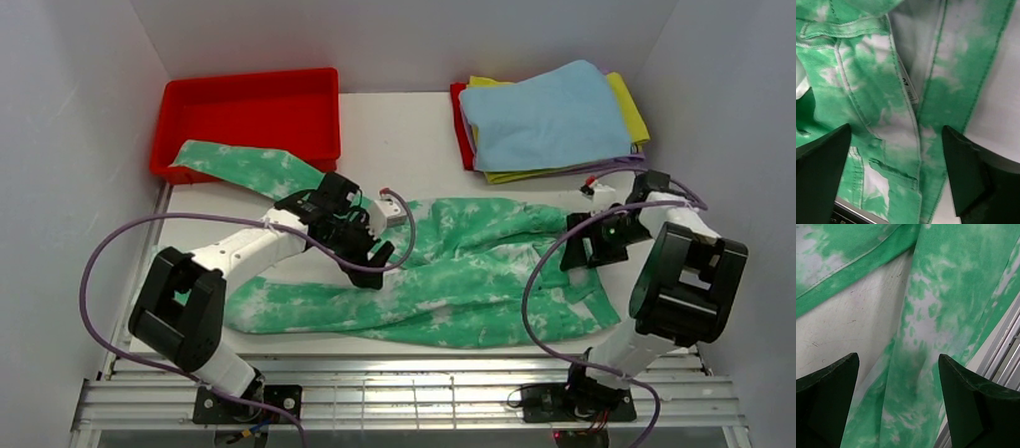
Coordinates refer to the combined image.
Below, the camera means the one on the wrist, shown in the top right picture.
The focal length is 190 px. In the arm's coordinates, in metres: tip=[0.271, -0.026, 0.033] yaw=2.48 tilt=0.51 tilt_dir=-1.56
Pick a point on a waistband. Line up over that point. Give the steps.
Waistband: pixel (869, 86)
Spot straight below the gripper: (897, 128)
Offset right in the picture ≈ -0.014 m
Offset up in the picture ≈ 0.037 m
Picture right, in the arm's axes = (cos(yaw), sin(yaw)) = (cos(2.48), sin(2.48)) = (-0.789, 0.614)
Picture up, in the arm's axes = (-sin(yaw), cos(yaw)) = (-0.614, -0.789)
Move = offset right × picture right + offset up × picture up = -0.014 × (-0.789, 0.614) + 0.037 × (-0.614, -0.789) = (-0.012, -0.038) m
New position = tip + move = (0.271, -0.026) + (-0.012, -0.038) = (0.259, -0.064) m
Length of the move = √((-0.012)² + (-0.038)²) = 0.040 m
Already lined up (within 0.02 m)? 0.040 ≥ 0.02, so no
